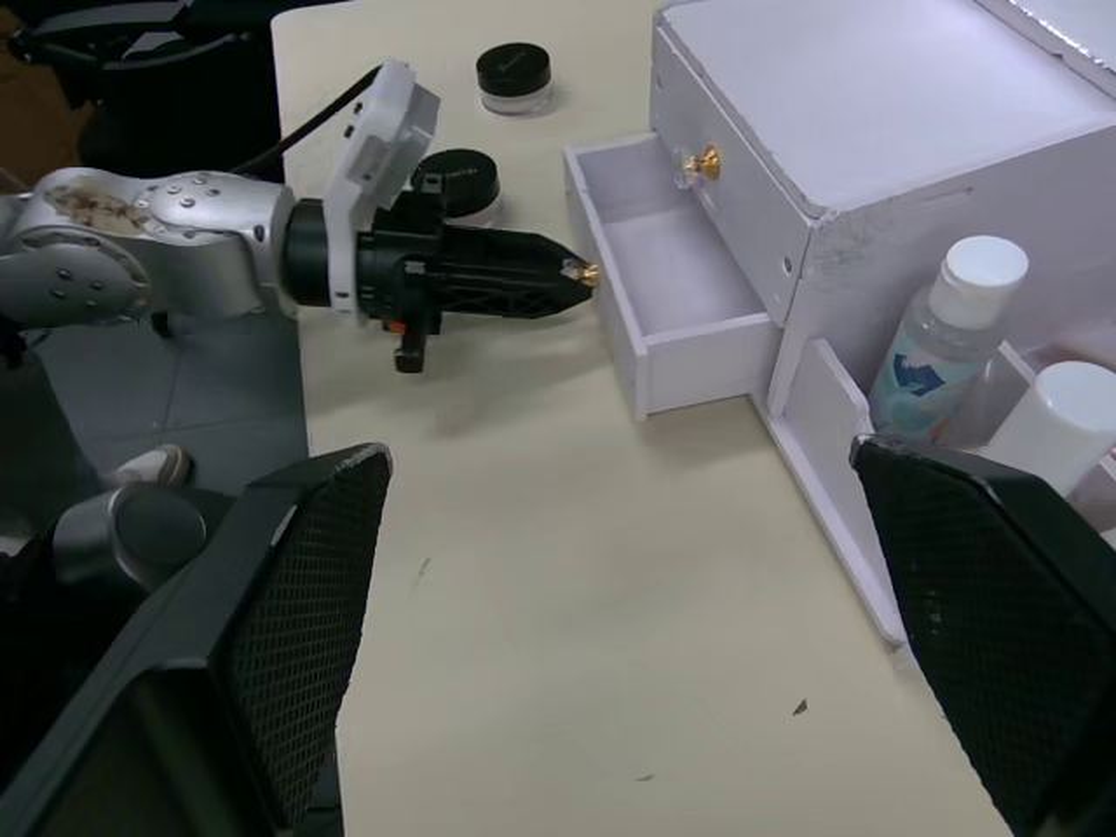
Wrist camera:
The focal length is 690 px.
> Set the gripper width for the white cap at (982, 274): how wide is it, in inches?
0.8
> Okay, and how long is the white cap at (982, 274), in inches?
1.1
